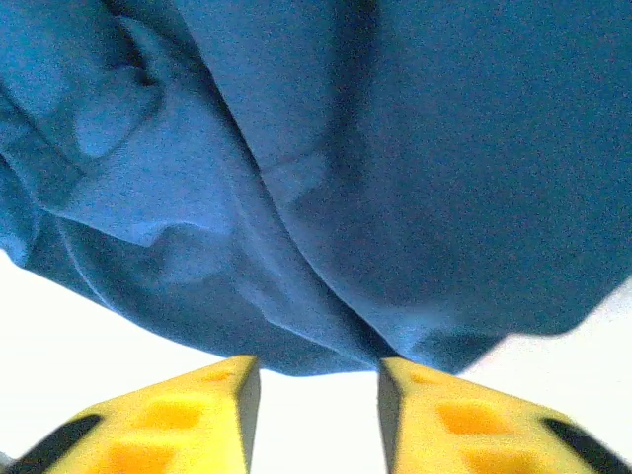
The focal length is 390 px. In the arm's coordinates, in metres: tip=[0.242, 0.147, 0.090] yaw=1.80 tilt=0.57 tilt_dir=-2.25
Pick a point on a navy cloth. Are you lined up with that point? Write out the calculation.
Navy cloth: pixel (321, 187)
Spot straight below the gripper: (372, 324)
Offset right in the image: about -0.016 m
Offset up in the image: about 0.050 m
Image right, in the arm's axes = (cos(yaw), sin(yaw)) = (cos(1.80), sin(1.80)) = (-0.227, 0.974)
Image up, in the arm's axes = (-sin(yaw), cos(yaw)) = (-0.974, -0.227)
Move = offset right * image right + offset up * image up = -0.016 * (-0.227, 0.974) + 0.050 * (-0.974, -0.227) = (-0.045, -0.027) m
Target = tip + move = (0.242, 0.147) + (-0.045, -0.027) = (0.197, 0.120) m
Distance to move = sqrt((-0.045)^2 + (-0.027)^2) = 0.052 m
Lined up (within 0.02 m)? 0.052 >= 0.02, so no
